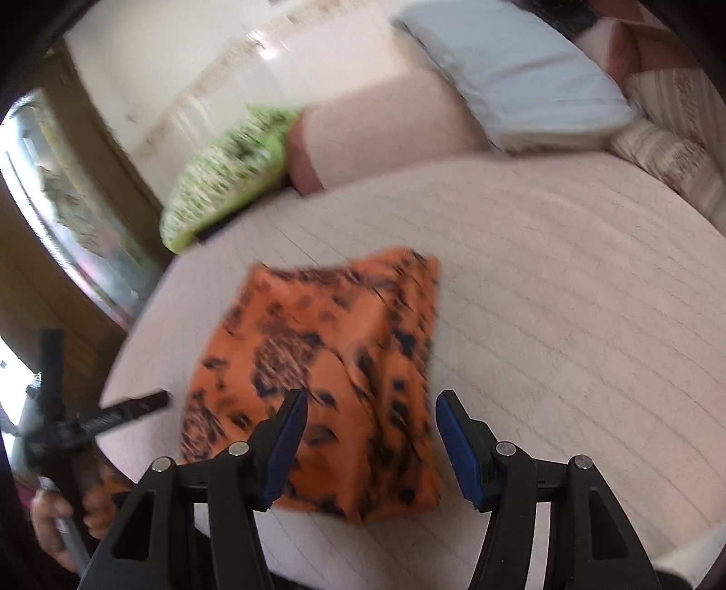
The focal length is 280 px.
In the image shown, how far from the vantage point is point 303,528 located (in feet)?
0.615

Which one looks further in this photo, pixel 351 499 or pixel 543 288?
pixel 543 288

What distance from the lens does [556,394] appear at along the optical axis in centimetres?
18.6

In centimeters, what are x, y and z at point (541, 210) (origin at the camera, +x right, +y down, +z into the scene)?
(25.2, -15.4, 32.3)

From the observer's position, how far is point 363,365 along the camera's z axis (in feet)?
0.616

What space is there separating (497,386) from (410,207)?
0.332 metres

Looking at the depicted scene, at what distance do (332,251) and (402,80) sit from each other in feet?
1.460

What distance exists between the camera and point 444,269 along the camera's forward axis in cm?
32.1

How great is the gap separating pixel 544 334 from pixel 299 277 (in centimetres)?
27.0

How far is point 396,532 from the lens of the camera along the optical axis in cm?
16.5

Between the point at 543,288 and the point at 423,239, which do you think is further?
the point at 423,239

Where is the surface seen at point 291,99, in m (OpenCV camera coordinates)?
(-0.226, -0.664, 0.632)

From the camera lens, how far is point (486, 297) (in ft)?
0.900

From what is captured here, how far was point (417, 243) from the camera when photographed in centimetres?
36.9

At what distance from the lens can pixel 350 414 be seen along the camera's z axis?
0.542 ft

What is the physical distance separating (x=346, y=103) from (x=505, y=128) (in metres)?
0.378

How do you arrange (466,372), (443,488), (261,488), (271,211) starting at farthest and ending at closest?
(271,211) > (466,372) > (443,488) > (261,488)
